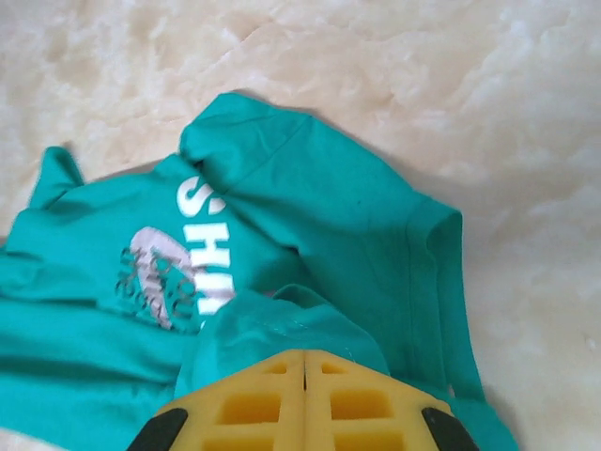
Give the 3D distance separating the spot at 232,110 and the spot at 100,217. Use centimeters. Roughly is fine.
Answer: About 13 centimeters apart.
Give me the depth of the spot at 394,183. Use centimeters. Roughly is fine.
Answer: It's about 23 centimeters away.
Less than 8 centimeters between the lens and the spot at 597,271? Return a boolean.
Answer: False
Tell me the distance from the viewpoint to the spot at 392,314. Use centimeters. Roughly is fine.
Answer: That's 21 centimeters.
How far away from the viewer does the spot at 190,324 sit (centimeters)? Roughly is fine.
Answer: About 25 centimeters.
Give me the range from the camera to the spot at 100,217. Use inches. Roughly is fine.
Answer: Around 11 inches.
